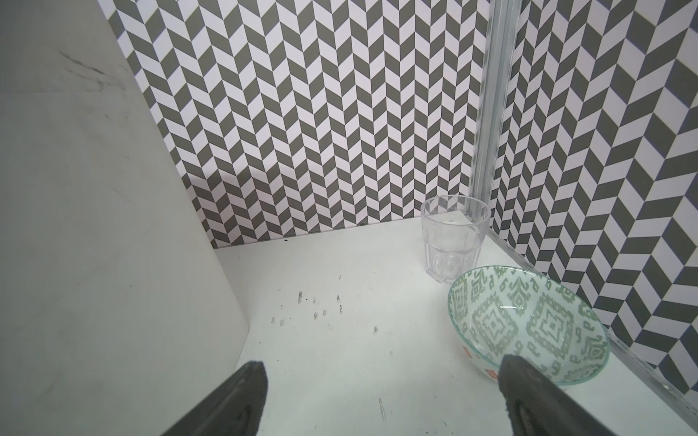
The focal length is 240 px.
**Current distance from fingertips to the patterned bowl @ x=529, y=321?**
~21.5 centimeters.

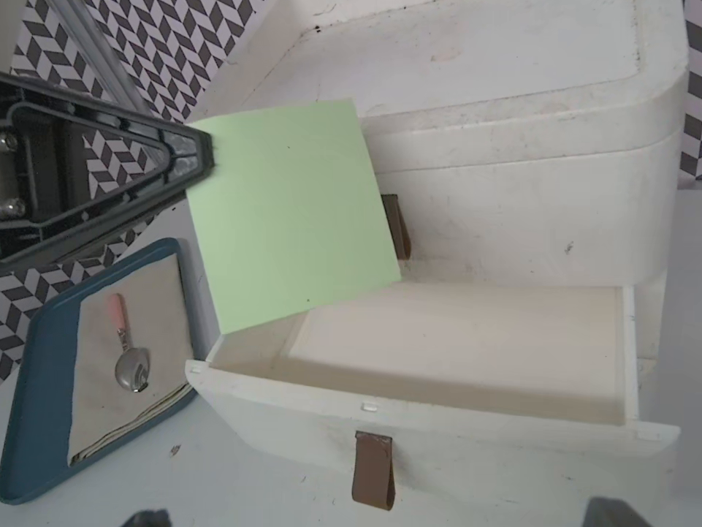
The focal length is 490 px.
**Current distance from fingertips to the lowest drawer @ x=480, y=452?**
~14.8 centimeters.

